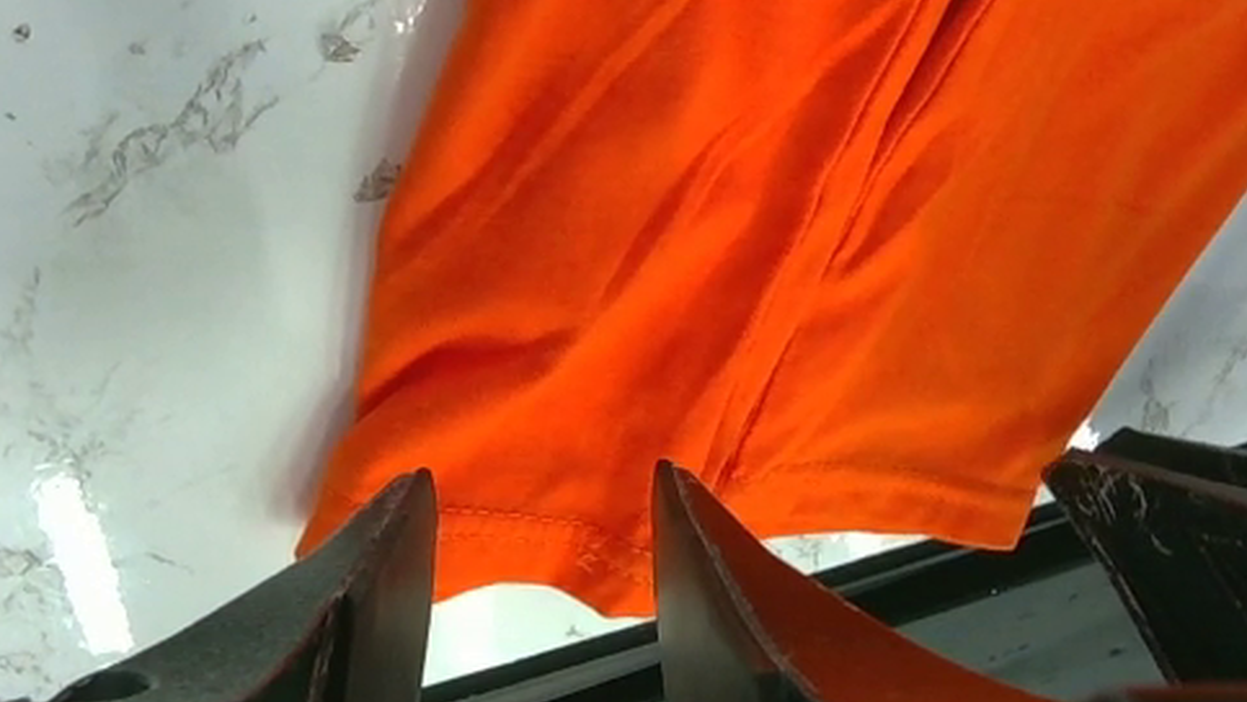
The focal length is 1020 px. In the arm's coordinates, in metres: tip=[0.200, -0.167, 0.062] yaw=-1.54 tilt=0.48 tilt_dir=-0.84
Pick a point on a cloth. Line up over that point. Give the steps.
Cloth: pixel (876, 63)
Going straight down, the gripper lands at: (444, 332)
Error right in the image ≈ 0.086 m
Error up in the image ≈ 0.040 m
Image right, in the arm's axes = (cos(yaw), sin(yaw)) = (cos(-1.54), sin(-1.54)) = (0.031, -1.000)
Image up, in the arm's axes = (-sin(yaw), cos(yaw)) = (1.000, 0.031)
Move = error right * image right + error up * image up = 0.086 * (0.031, -1.000) + 0.040 * (1.000, 0.031) = (0.043, -0.085) m
Goal = tip + move = (0.200, -0.167) + (0.043, -0.085) = (0.243, -0.252) m
Length of the move = sqrt(0.043^2 + (-0.085)^2) = 0.095 m
Lined up before the move (within 0.02 m)? 0.095 >= 0.02, so no
